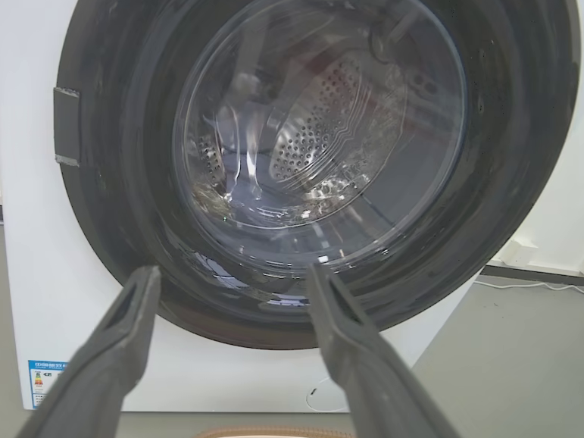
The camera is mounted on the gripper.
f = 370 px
lens-to-point 535,91 distance: 36.4 centimeters
camera-to-point 570,36 distance: 33.9 centimeters
farther from camera (point 179,147 vs point 247,251): Point 247,251
point 82,211 depth estimate: 29.7 centimeters
closest between point 130,45 and point 545,33: Point 130,45
point-to-point distance point 179,147–point 82,211: 10.3 centimeters
